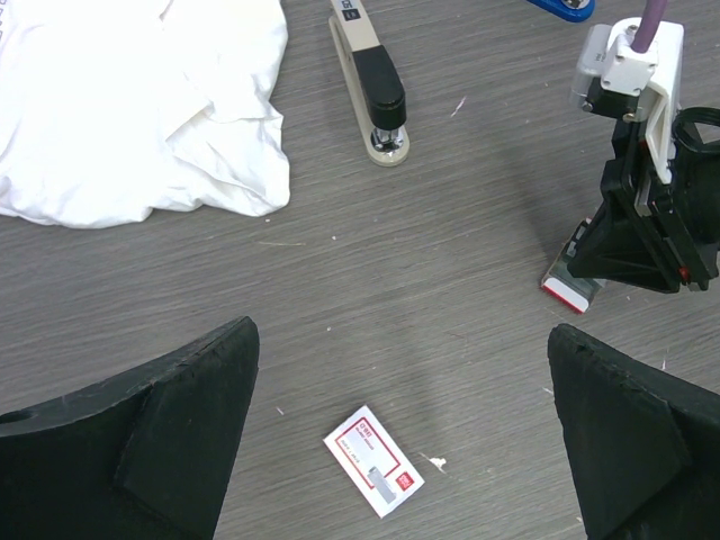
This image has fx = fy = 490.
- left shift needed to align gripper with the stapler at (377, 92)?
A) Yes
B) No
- A)
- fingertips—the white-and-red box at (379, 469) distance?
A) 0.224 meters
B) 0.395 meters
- A)
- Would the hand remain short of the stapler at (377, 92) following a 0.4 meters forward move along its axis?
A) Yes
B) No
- B)
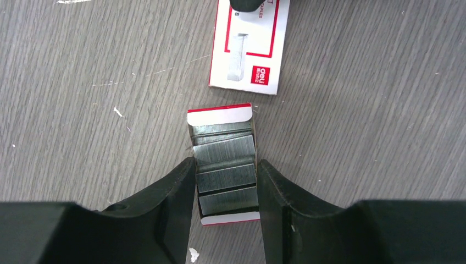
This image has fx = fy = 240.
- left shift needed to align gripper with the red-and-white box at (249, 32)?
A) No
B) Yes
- A)
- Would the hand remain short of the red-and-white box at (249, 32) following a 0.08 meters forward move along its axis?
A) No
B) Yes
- A)
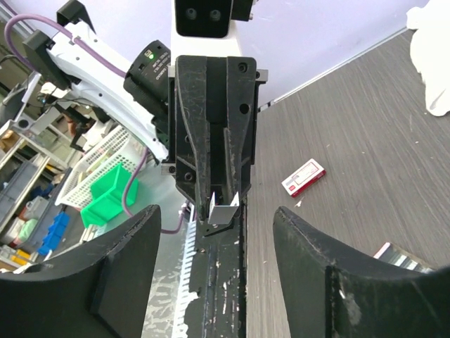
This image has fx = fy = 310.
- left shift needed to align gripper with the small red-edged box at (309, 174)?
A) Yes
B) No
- B)
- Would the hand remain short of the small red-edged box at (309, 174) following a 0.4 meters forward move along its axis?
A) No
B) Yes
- A)
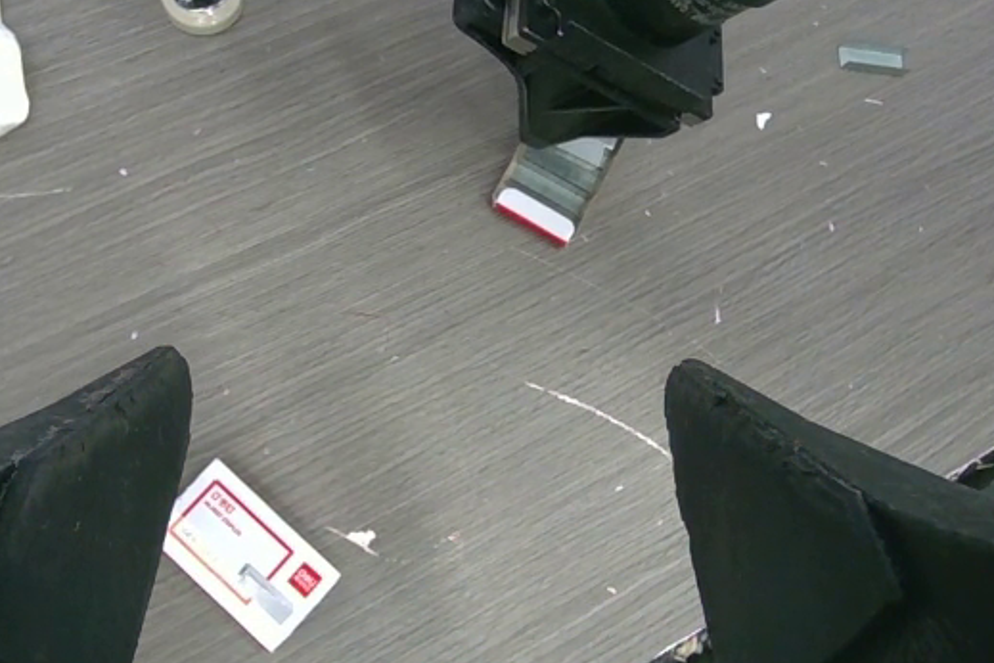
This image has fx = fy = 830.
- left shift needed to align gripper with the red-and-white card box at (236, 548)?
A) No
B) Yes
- B)
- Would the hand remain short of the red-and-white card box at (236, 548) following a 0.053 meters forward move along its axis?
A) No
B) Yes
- A)
